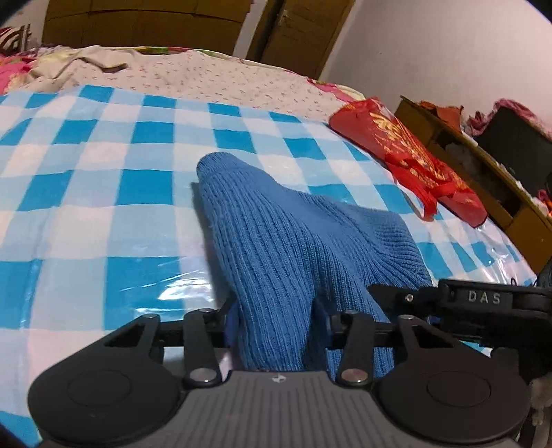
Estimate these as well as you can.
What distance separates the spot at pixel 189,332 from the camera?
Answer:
Close to 3.3 inches.
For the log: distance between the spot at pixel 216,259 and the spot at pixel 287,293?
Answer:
Close to 2.9 inches.
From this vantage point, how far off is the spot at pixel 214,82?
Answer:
About 22.4 inches from the camera.
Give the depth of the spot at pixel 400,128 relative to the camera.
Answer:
Roughly 24.7 inches from the viewpoint.
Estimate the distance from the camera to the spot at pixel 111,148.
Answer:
9.2 inches from the camera.
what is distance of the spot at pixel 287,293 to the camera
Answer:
Around 5.5 inches.
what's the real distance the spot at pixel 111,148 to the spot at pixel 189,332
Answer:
roughly 10.1 inches
